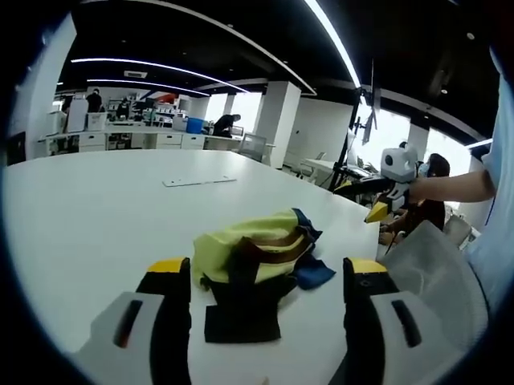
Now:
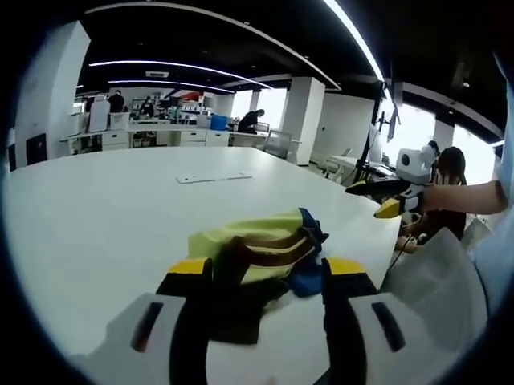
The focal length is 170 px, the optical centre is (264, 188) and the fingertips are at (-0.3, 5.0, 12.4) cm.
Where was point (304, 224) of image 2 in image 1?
[300, 223]
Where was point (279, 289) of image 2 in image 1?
[290, 285]
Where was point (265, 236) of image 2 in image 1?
[268, 235]
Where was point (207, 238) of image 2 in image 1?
[216, 240]
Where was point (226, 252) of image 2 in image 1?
[236, 252]
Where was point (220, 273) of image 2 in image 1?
[234, 274]
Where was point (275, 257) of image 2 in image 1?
[281, 254]
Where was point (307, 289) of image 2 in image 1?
[310, 282]
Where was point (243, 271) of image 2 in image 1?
[255, 270]
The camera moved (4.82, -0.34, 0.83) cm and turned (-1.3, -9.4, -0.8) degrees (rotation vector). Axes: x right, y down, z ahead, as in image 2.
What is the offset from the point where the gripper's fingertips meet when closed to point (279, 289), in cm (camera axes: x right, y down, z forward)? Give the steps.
Same point in image 1: (290, 285)
Lens distortion: noticeable, but triangulation still works here
Corrected for the turn = (290, 285) rotated by (1.3, 9.4, 0.8) degrees = (318, 284)
Disparity in x = 318 - 279 = 39 px
Pixels from centre = 318 - 264 = 54 px
Depth = (focal length * move right - pixels from centre * move ahead) / disparity = (170 * 4.82 - 54 * 0.83) / 39 = (819.4 - 44.82) / 39 = 774.58 / 39 = 19.9 cm
Right of the camera ~ 2.0 cm
Down from the camera ~ 13.7 cm
Offset = (right, down, depth) - fingertips = (2.0, 13.7, 19.9) - (-0.3, 5.0, 12.4) = (2.3, 8.7, 7.5) cm
Between the fingers? no
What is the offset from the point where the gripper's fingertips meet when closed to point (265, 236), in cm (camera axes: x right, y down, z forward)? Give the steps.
Same point in image 1: (268, 235)
Lens distortion: small
Corrected for the turn = (268, 235) rotated by (1.3, 9.4, 0.8) degrees = (296, 232)
Disparity in x = 296 - 265 = 31 px
Pixels from centre = 296 - 264 = 32 px
Depth = (focal length * move right - pixels from centre * move ahead) / disparity = (170 * 4.82 - 32 * 0.83) / 31 = (819.4 - 26.56) / 31 = 792.84 / 31 = 25.6 cm
Right of the camera ~ 0.1 cm
Down from the camera ~ 7.4 cm
Offset = (right, down, depth) - fingertips = (0.1, 7.4, 25.6) - (-0.3, 5.0, 12.4) = (0.4, 2.4, 13.2) cm
Between the fingers? no
